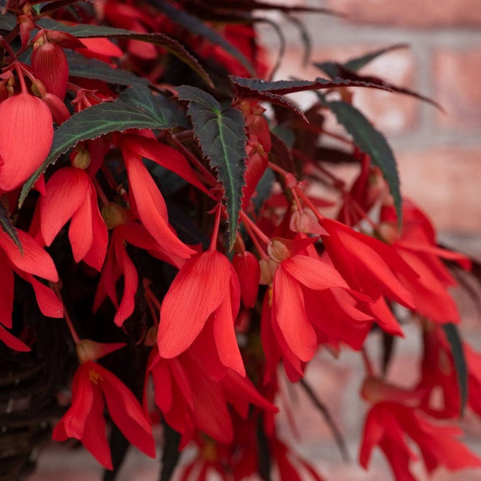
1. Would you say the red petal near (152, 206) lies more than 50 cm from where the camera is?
no
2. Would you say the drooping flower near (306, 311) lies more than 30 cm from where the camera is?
yes
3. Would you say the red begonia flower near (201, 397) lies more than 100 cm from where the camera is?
no
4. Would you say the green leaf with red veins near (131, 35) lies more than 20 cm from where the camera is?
yes
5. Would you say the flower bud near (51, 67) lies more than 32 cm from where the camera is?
yes
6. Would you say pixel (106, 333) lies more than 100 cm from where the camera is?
no
